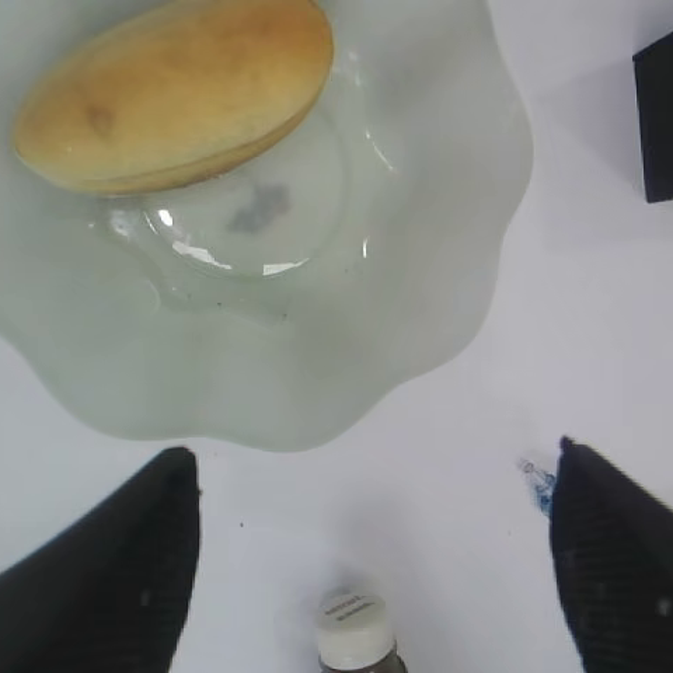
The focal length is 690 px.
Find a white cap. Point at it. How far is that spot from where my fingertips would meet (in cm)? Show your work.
Where the fingertips would meet: pixel (377, 494), depth ≈ 12.0 cm
White cap: pixel (355, 637), depth ≈ 27.7 cm
Ahead = object depth - fingertip depth = 27.7 - 12.0 = 15.7 cm
Right of the fingertips ≈ -0.6 cm
Down from the fingertips ≈ 9.8 cm
Distance = sqrt(ahead^2 + right^2 + down^2) = sqrt(15.7^2 + (-0.6)^2 + 9.8^2) = 18.5 cm
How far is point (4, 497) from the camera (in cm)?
29.2
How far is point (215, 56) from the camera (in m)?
0.236
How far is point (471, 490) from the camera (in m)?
0.326
